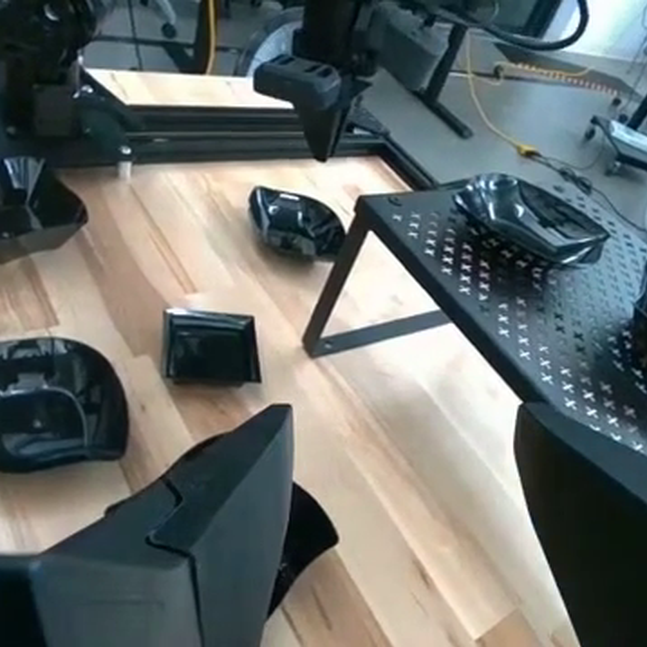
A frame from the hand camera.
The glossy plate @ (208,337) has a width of 59 millimeters.
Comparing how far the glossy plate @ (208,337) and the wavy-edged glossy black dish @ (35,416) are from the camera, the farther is the glossy plate.
